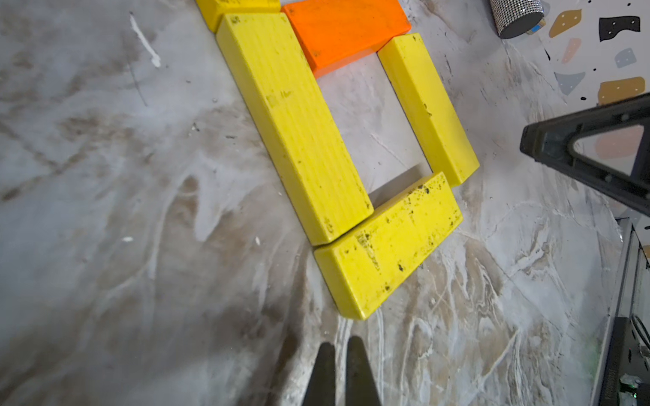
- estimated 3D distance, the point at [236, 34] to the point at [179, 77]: 1.0 inches
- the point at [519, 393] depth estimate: 7.3 inches
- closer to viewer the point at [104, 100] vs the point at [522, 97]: the point at [104, 100]
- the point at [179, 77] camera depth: 4.1 inches
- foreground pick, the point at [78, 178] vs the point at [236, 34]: the point at [78, 178]
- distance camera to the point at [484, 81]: 10.0 inches
